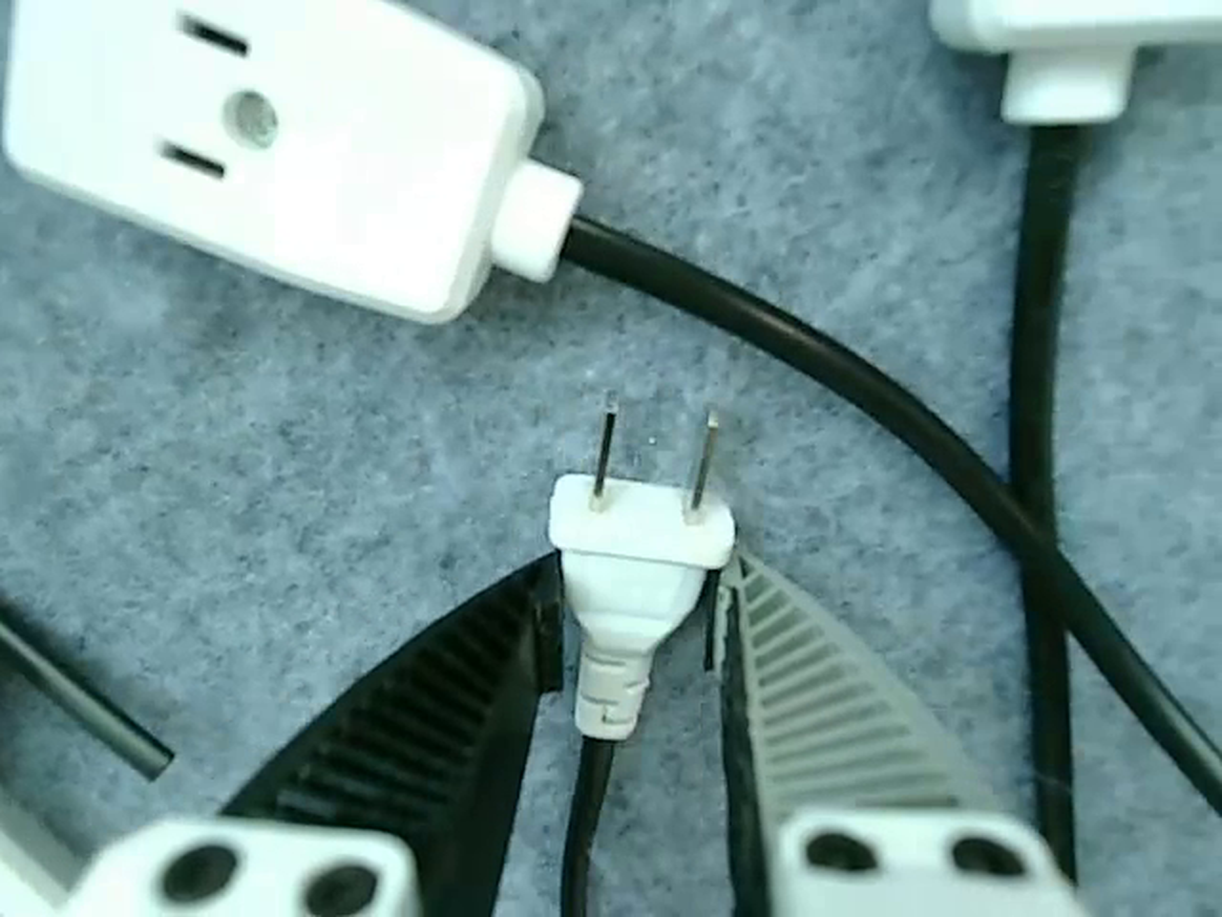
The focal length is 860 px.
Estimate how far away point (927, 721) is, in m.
0.091
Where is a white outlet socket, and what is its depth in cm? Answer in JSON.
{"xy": [268, 125], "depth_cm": 8.7}
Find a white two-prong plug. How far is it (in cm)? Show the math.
Location: (642, 535)
Endpoints: (564, 581), (728, 558)
Span in the image = √((728 − 564)² + (581 − 558)²) = 166 px
Actual span ≈ 2.2 cm
Depth = focal length × actual span ÷ span in the image = 860 × 2.2 ÷ 166 = 11.4 cm
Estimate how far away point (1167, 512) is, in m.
0.118
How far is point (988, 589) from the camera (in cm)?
12.3
